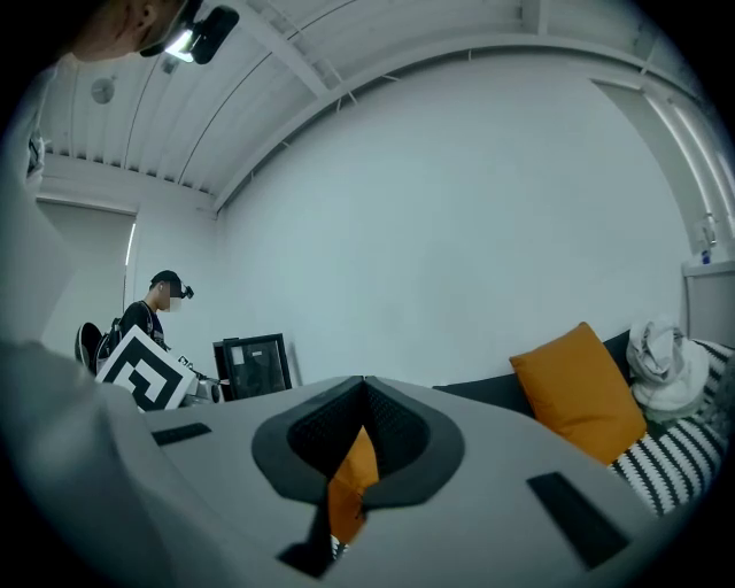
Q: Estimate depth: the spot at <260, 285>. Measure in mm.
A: 1363 millimeters
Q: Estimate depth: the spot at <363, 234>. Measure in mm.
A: 939 millimeters
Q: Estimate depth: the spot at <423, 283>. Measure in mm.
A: 783 millimeters
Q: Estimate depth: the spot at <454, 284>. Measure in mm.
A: 721 millimeters
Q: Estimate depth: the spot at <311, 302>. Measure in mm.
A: 1078 millimeters
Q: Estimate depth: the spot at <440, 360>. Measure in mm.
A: 723 millimeters
